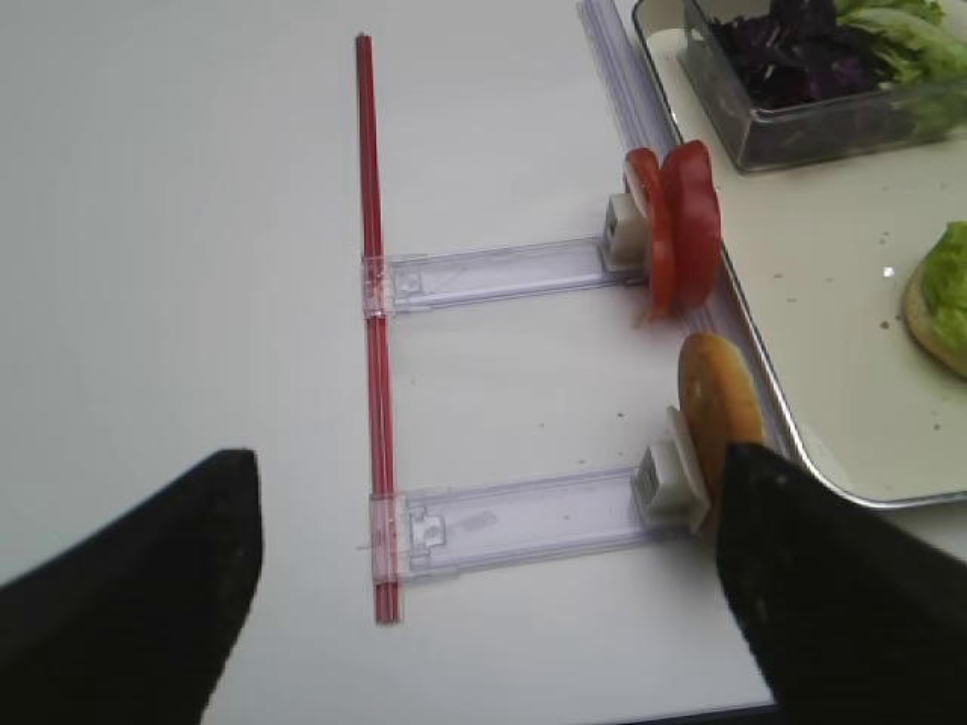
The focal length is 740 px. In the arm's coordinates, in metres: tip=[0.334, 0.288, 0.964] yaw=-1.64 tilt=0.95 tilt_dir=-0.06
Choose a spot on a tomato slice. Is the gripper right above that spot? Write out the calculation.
Tomato slice: pixel (642, 174)
Spot straight below the gripper: (493, 684)
Error right in the picture ≈ 0.079 m
Error up in the picture ≈ 0.220 m
Picture right, in the arm's axes = (cos(yaw), sin(yaw)) = (cos(-1.64), sin(-1.64)) = (-0.069, -0.998)
Picture up, in the arm's axes = (-sin(yaw), cos(yaw)) = (0.998, -0.069)
Move = error right · picture right + error up · picture up = 0.079 · (-0.069, -0.998) + 0.220 · (0.998, -0.069) = (0.214, -0.094) m
New position = tip + move = (0.334, 0.288) + (0.214, -0.094) = (0.548, 0.194) m
Distance to move = √(0.214² + (-0.094)²) = 0.234 m
Lined up (within 0.02 m)? 0.234 ≥ 0.02, so no
